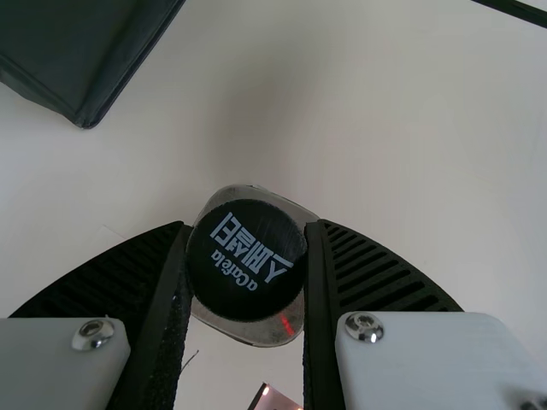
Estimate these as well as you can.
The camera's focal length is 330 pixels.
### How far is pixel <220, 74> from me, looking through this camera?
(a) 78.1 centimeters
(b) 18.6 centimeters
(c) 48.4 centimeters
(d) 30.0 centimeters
d

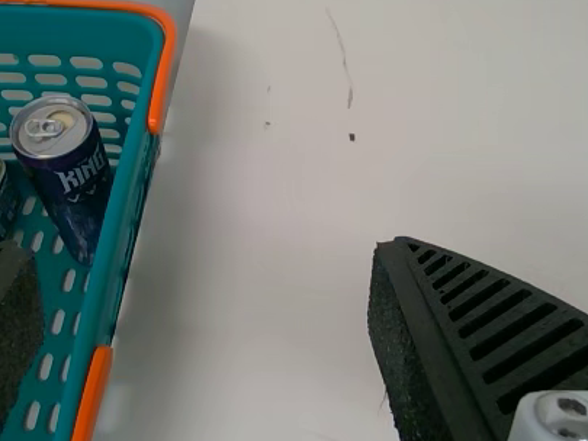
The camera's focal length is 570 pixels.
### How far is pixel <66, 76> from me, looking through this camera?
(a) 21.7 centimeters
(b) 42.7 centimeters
b

